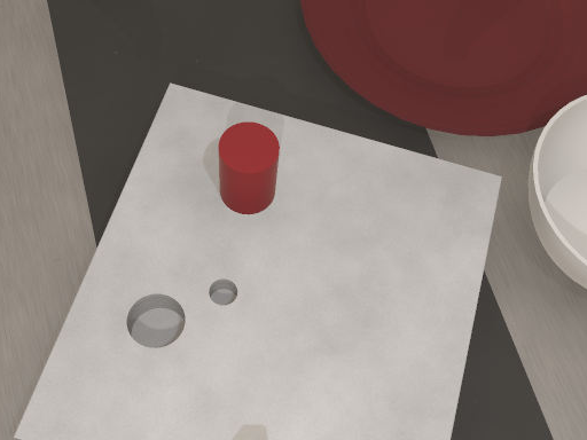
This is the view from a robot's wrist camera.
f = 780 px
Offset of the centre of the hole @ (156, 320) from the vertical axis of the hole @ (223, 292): 3.6 centimeters
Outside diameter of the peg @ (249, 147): 2.9 centimeters
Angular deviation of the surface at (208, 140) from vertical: 90 degrees
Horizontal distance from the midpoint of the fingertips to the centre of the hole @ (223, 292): 13.4 centimeters
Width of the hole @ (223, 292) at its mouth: 1.4 centimeters
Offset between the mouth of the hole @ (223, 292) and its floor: 1.3 centimeters
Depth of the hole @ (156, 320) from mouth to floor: 1.9 centimeters
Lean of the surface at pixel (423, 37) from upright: 90 degrees
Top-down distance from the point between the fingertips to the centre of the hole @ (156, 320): 12.5 centimeters
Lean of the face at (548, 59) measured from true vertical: 70 degrees
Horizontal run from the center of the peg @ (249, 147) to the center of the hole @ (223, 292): 6.0 centimeters
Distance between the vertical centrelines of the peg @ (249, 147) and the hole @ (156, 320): 8.6 centimeters
